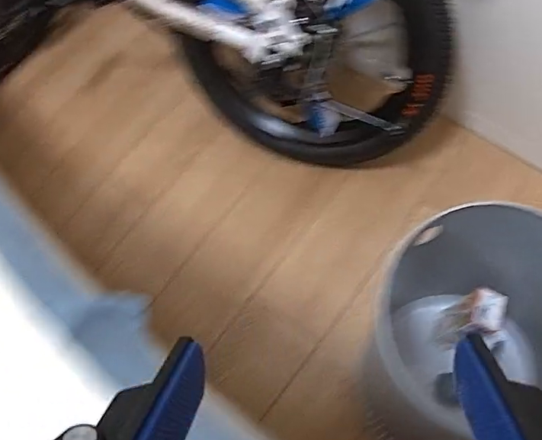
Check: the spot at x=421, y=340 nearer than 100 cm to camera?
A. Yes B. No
A

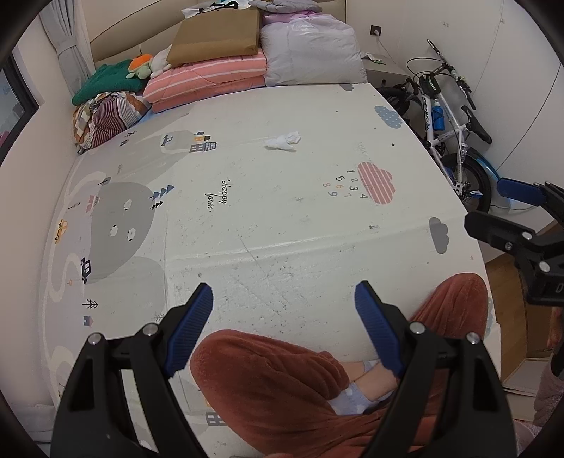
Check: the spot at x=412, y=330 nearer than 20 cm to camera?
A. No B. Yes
B

